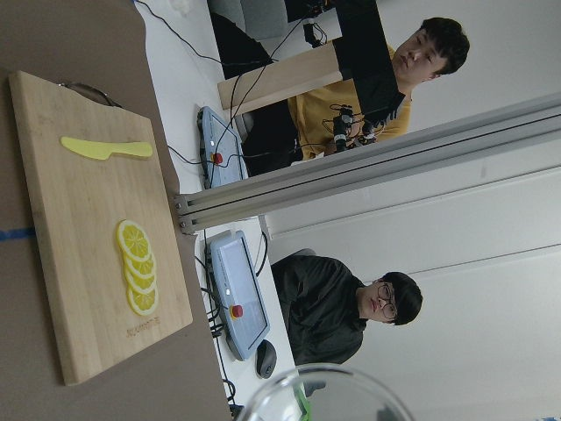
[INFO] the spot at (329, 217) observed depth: 257.0 cm.
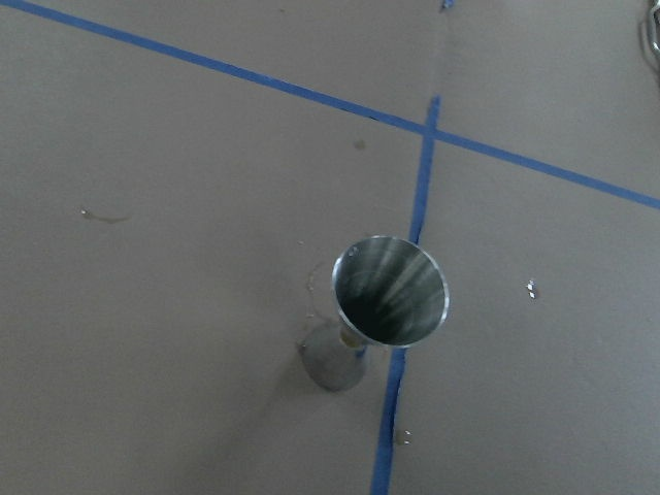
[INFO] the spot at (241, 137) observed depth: 35.1 cm.
